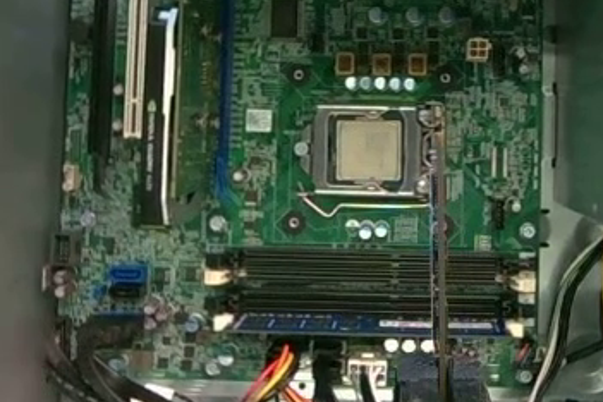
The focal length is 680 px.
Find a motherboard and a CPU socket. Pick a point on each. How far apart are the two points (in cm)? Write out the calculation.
Motherboard: at (267, 79), depth ≈ 34.9 cm
CPU socket: at (366, 148), depth ≈ 34.2 cm
Gap in the image plane ≈ 6.2 cm
Depth gap = 34.9 − 34.2 = 0.7 cm
Straight-line distance = √(gap in the image plane² + depth gap²) = √(6.2² + 0.7²) = 6.2 cm
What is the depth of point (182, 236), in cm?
34.4
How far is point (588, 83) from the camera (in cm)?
29.5
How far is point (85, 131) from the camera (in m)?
0.35
